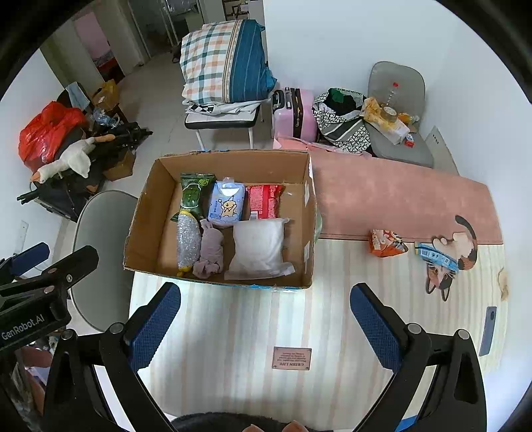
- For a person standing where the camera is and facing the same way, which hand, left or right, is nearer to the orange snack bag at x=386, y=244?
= right
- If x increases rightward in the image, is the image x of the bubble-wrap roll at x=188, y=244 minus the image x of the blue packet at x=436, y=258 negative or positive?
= negative
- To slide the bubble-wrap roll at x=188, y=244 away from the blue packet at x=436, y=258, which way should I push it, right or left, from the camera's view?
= left
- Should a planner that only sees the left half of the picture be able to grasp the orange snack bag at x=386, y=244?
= no
